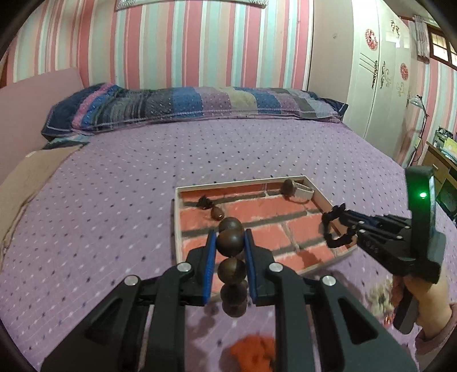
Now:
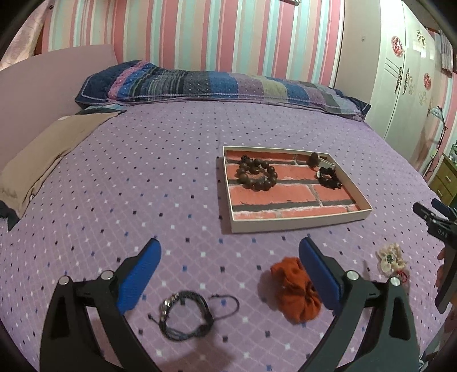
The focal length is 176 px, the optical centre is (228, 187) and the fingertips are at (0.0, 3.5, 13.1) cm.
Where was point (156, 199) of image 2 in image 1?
[108, 263]
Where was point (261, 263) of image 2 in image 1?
[222, 337]
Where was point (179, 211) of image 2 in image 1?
[130, 277]
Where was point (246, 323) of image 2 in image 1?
out of view
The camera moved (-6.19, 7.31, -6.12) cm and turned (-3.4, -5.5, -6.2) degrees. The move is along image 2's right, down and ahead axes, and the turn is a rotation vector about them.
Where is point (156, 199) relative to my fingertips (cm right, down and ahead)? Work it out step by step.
In image 1: (108, 263)
Lens distortion: too large to triangulate
Estimated depth ≈ 32.7 cm
Right of the camera ≈ -14.1 cm
Down from the camera ≈ 2.4 cm
Offset = (right, down, depth) − fingertips = (-14.1, 2.4, 32.7) − (0.0, 3.5, 13.1) = (-14.1, -1.1, 19.6) cm
Would the fingertips close on that exact spot? no
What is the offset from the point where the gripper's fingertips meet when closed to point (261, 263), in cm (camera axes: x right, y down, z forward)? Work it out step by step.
In image 1: (222, 337)
Lens distortion: too large to triangulate
Estimated depth ≈ 24.5 cm
Right of the camera ≈ 5.0 cm
Down from the camera ≈ 11.4 cm
Offset = (right, down, depth) − fingertips = (5.0, 11.4, 24.5) − (0.0, 3.5, 13.1) = (5.0, 7.9, 11.4) cm
Would the fingertips close on that exact spot? no
